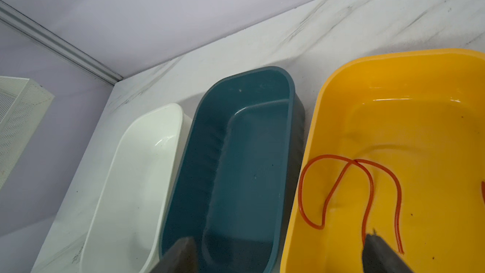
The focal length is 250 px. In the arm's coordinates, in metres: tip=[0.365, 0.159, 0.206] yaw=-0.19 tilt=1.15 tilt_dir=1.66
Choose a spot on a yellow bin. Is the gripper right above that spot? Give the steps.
Yellow bin: at (423, 63)
Where the gripper would land: (377, 272)
Offset right in the image ≈ 0.090 m
Offset up in the image ≈ 0.155 m
Image right, in the arm's axes = (cos(yaw), sin(yaw)) = (cos(-0.19), sin(-0.19)) = (0.982, -0.189)
Image up, in the arm's axes = (-sin(yaw), cos(yaw)) = (0.189, 0.982)
Move = offset right × image right + offset up × image up = 0.090 × (0.982, -0.189) + 0.155 × (0.189, 0.982) = (0.118, 0.135) m
Goal = tip + move = (0.365, 0.159) + (0.118, 0.135) = (0.483, 0.294) m
Length of the move = √(0.118² + 0.135²) = 0.179 m
Lined up (within 0.02 m)? 0.179 ≥ 0.02, so no
